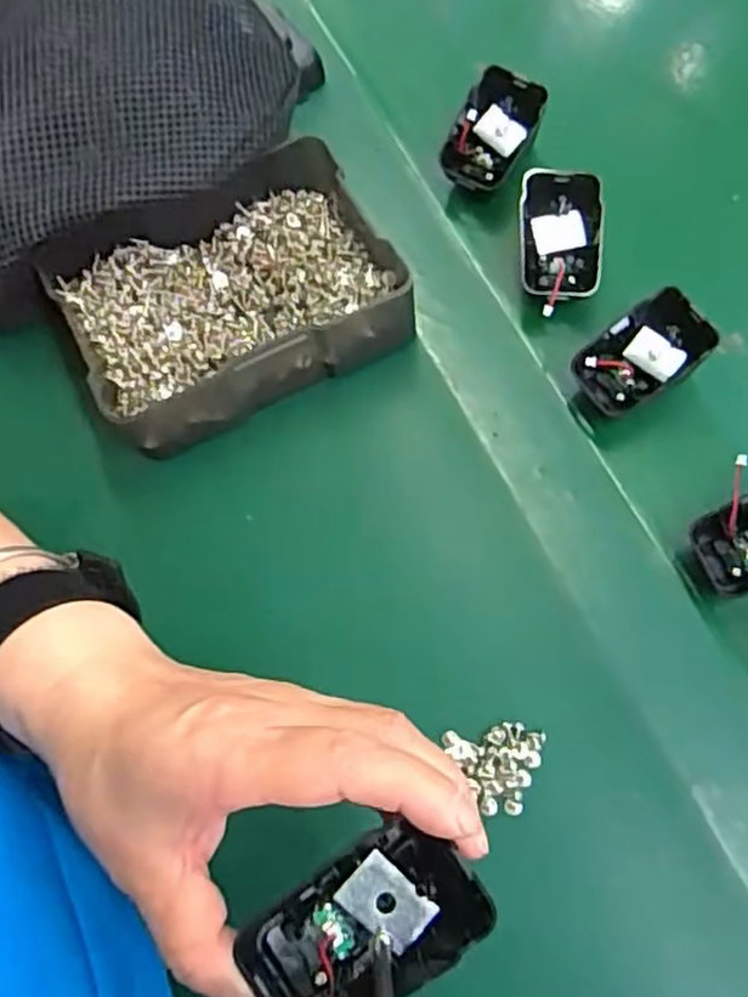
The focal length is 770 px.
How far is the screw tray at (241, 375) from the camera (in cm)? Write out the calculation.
Endpoints: (88, 394), (396, 250)
True size ≈ 17.8 cm
Size in the image = √((396 − 88)² + (394 − 250)²) = 340 px
Distance = focal length × true size ÷ size in the image = 770 × 17.8 ÷ 340 = 40.3 cm
